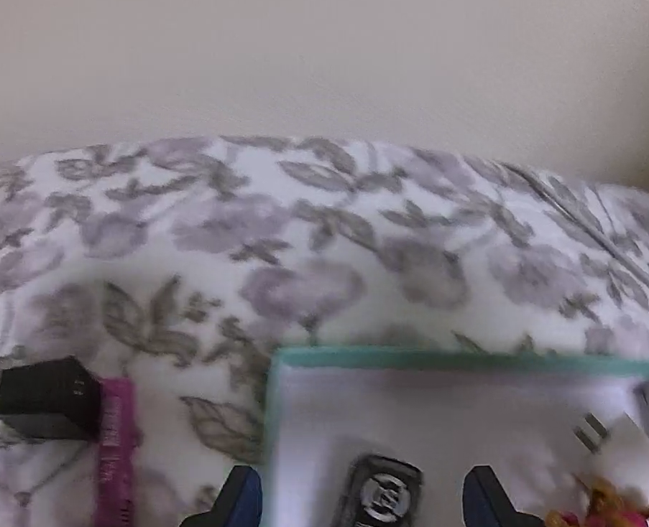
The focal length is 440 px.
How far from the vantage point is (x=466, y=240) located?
11.57 inches

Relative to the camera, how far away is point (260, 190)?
319mm

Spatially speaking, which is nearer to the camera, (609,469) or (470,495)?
(470,495)

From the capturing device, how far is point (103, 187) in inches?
12.91

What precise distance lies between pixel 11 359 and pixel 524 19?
1.444ft

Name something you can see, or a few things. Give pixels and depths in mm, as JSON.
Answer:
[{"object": "black charger block", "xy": [45, 399], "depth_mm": 170}, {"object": "teal-rimmed box", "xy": [469, 360], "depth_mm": 206}, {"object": "floral bedspread", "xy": [290, 243], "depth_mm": 285}, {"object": "magenta bar", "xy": [115, 455], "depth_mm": 182}]

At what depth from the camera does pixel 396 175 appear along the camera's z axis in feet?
1.105

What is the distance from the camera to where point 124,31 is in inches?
12.28

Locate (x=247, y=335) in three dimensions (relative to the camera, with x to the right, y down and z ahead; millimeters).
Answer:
(-43, 39, 239)

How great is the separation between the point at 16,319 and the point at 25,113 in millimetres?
239

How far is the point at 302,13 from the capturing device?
12.14 inches

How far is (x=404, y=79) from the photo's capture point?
0.343 meters

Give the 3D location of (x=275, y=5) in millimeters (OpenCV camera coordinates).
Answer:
(-41, -206, 304)

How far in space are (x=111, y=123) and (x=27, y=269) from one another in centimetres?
16.4

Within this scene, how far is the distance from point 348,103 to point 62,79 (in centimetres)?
26.5

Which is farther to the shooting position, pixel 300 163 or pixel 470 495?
pixel 300 163

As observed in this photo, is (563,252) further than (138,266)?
Yes

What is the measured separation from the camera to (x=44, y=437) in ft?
0.628
